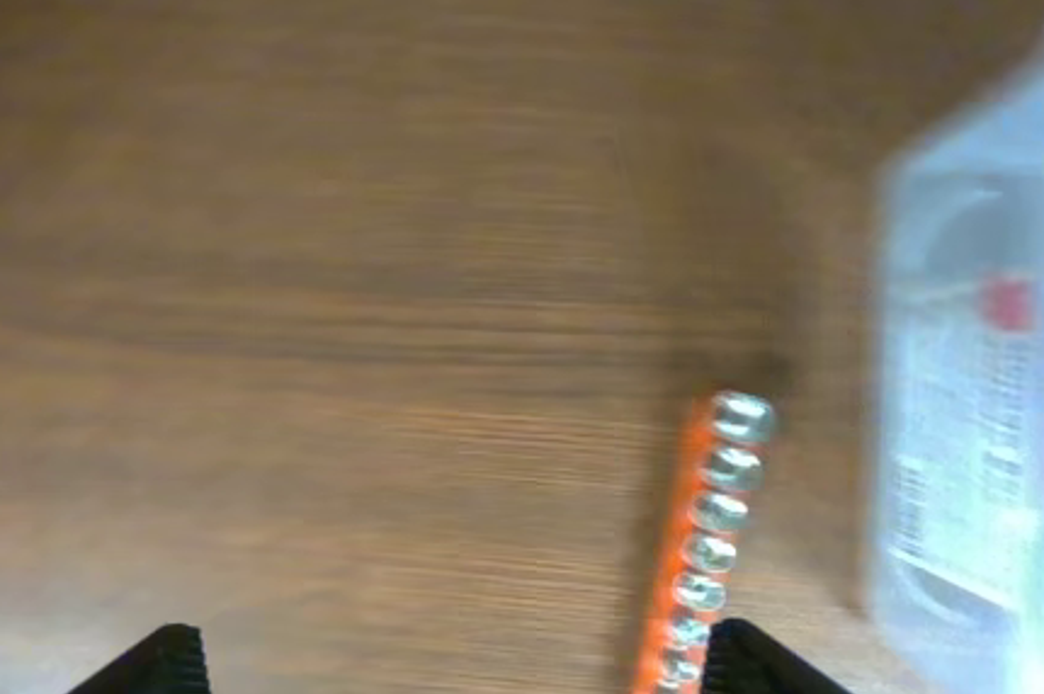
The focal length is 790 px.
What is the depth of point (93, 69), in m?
0.270
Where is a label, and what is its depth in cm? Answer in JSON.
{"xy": [962, 323], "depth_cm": 24.2}
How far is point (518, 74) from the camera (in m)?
0.267
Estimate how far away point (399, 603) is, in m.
0.268
